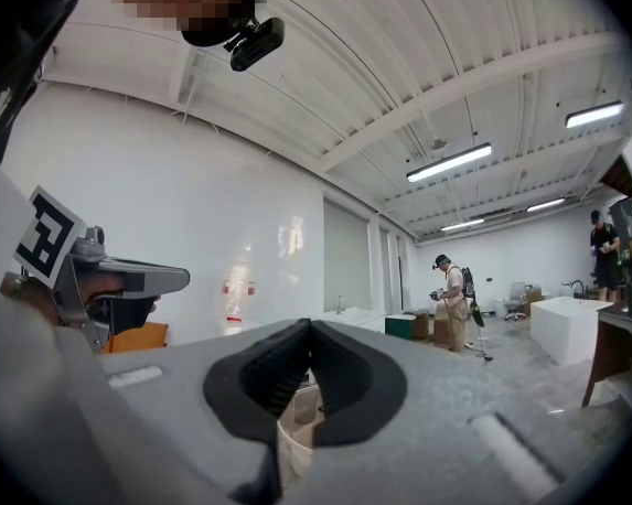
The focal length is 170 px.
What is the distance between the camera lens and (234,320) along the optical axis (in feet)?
3.775

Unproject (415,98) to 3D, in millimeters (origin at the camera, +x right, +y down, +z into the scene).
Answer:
(1027, -1527, 1151)

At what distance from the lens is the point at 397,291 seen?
4.067m

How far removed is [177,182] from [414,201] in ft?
12.498

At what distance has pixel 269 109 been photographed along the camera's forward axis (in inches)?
55.35

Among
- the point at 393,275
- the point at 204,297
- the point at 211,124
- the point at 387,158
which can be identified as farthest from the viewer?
the point at 393,275

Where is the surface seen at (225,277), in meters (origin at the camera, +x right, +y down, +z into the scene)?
(-0.719, 0.207, 1.230)

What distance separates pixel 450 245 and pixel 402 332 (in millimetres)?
3679

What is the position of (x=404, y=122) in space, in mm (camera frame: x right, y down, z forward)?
(940, -1334, 1346)

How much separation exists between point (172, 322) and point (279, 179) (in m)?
1.869

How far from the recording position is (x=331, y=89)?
1212 mm

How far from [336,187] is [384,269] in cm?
234.8

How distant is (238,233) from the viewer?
1.515 metres

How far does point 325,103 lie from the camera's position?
1.364 m

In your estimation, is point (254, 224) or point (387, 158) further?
point (387, 158)

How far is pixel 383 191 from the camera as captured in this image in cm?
306.0

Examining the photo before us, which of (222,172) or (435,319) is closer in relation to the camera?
(222,172)

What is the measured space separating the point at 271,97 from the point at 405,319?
3.363 m

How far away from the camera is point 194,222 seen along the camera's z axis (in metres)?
1.237

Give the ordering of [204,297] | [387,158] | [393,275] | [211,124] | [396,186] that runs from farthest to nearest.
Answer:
[393,275] → [396,186] → [387,158] → [211,124] → [204,297]

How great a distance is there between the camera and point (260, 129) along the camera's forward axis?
1.638 metres

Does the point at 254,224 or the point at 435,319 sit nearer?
the point at 254,224

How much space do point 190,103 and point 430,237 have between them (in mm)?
5969
